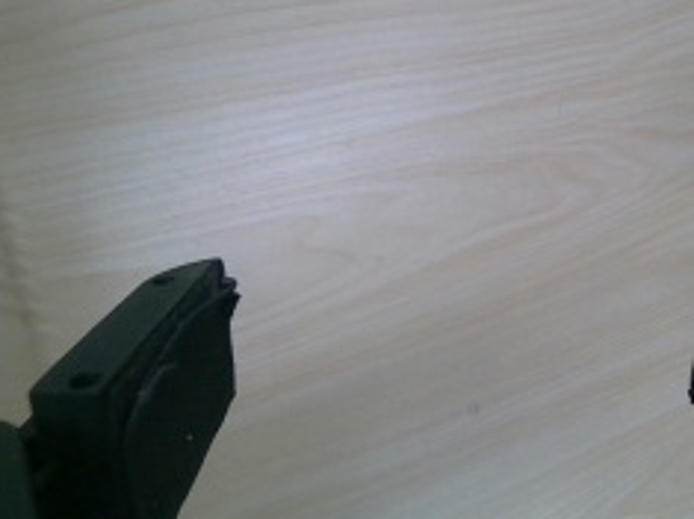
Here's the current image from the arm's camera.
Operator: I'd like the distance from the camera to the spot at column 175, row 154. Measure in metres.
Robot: 0.282 metres
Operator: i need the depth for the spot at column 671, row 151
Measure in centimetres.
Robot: 35.1 centimetres
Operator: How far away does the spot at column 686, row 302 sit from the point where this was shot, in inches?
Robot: 13.6 inches
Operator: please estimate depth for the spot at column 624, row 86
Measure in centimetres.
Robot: 34.7 centimetres
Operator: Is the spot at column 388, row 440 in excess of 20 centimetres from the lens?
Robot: yes
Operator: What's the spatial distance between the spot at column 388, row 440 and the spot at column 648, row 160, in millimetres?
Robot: 211 millimetres
